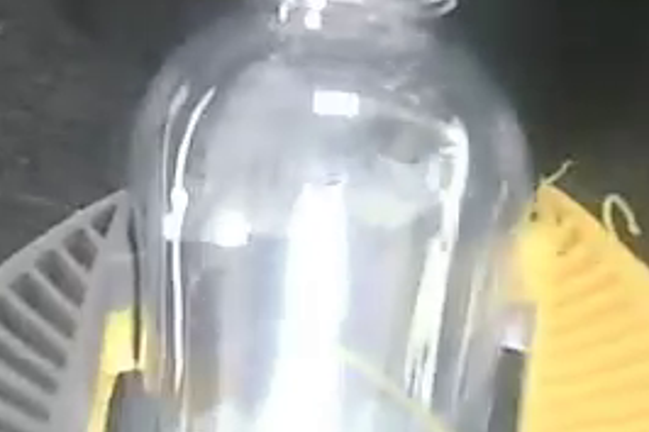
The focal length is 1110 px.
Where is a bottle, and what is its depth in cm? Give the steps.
Pixel: (330, 159)
Opposite edges: (142, 259), (506, 259)
Size in pixels = 506 - 142 = 364 px
True size ≈ 3.8 cm
Distance from the camera = focal length · true size / size in pixels = 1110 · 3.8 / 364 = 11.6 cm
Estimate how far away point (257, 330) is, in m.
0.112
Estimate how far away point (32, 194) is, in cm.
15.7
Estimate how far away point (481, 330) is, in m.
0.114
